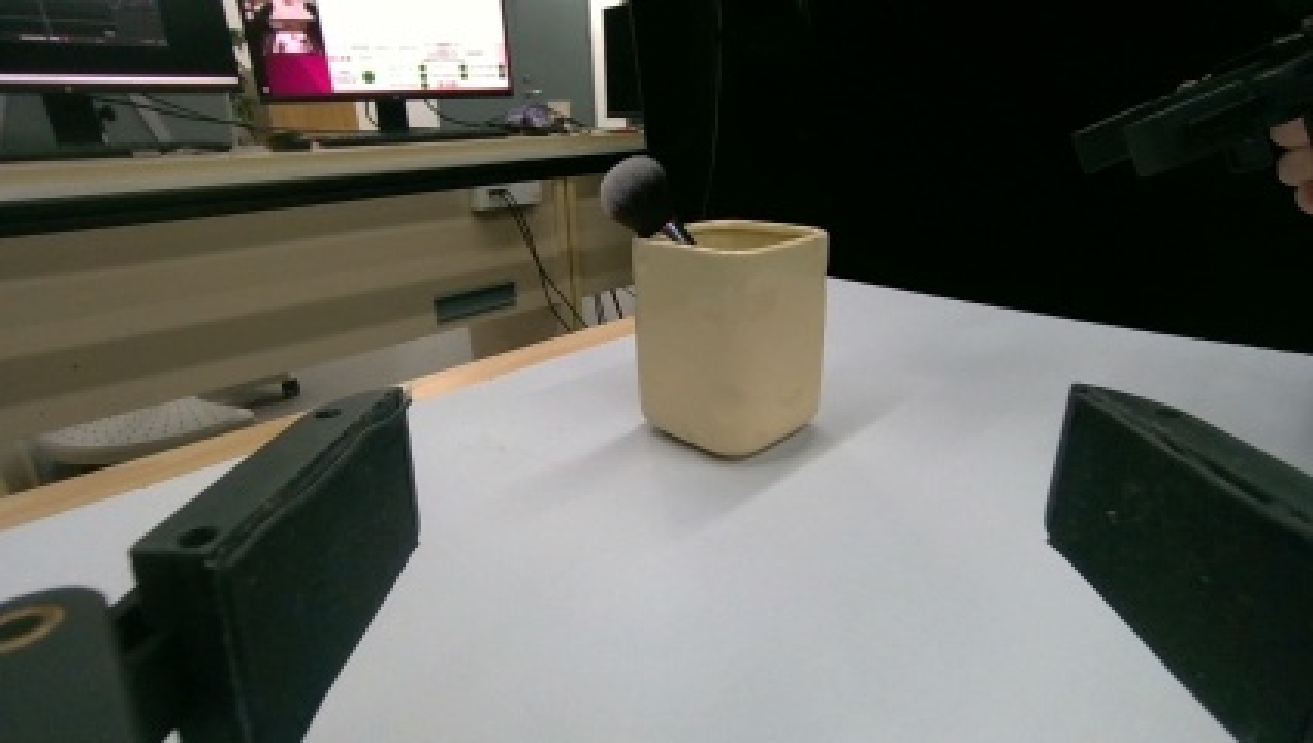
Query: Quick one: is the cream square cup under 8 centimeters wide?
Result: no
